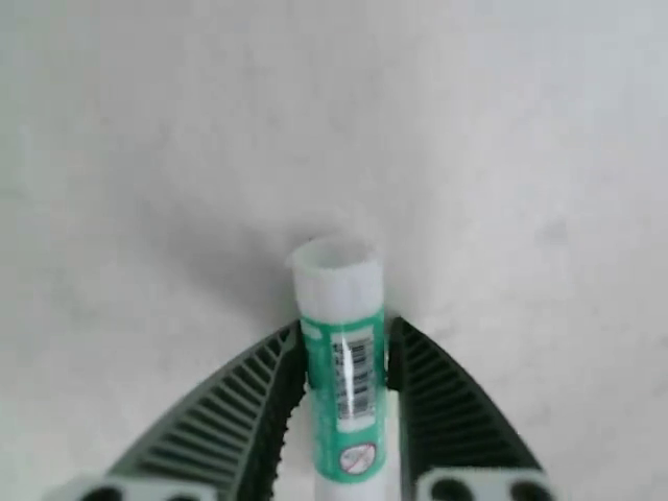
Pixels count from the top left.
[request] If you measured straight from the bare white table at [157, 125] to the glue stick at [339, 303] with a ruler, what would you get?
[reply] 5.8 cm
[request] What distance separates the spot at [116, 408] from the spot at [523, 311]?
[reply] 11.9 cm
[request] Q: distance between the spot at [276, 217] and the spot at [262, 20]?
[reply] 4.4 cm
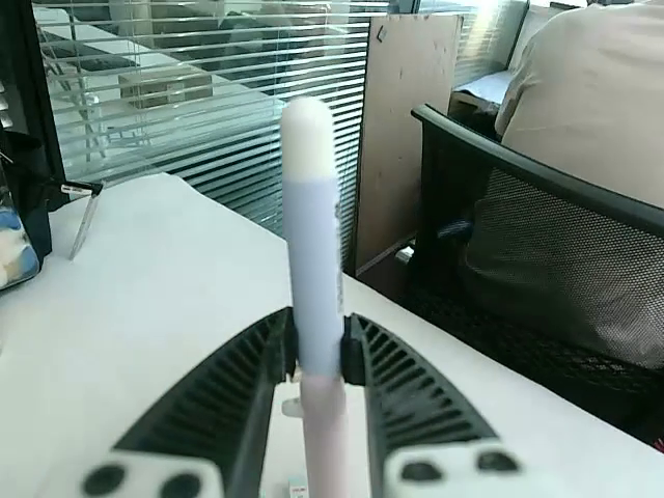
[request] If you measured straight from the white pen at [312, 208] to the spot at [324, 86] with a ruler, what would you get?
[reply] 112.0 cm
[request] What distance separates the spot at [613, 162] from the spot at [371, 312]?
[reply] 42.1 cm
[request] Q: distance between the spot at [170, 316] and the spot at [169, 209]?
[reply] 25.1 cm
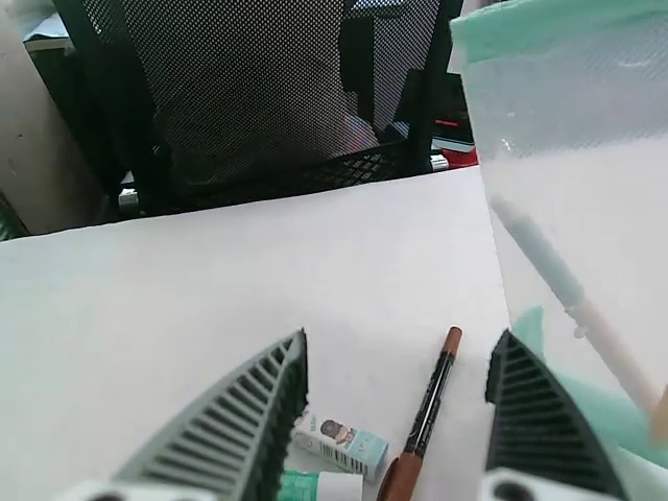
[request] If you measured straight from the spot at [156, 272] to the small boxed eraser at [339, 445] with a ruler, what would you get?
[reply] 23.8 cm
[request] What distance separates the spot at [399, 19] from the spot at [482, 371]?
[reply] 49.3 cm
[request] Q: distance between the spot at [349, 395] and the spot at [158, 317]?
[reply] 16.4 cm
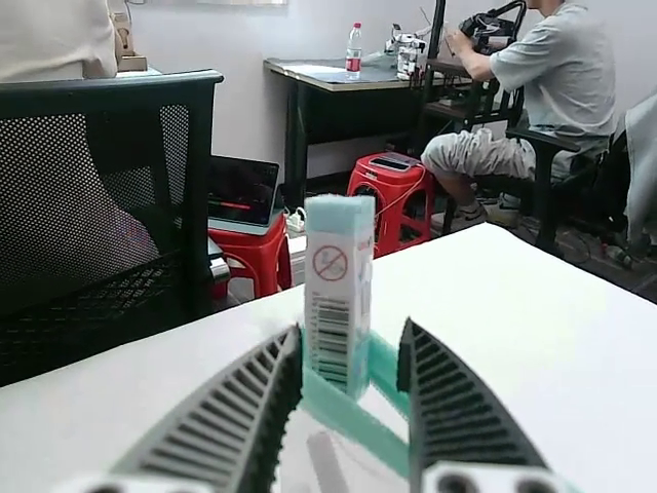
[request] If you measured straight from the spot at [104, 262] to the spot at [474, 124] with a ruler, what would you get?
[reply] 181.7 cm
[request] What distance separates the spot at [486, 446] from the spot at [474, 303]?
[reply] 48.4 cm
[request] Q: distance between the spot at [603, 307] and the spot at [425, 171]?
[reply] 156.3 cm
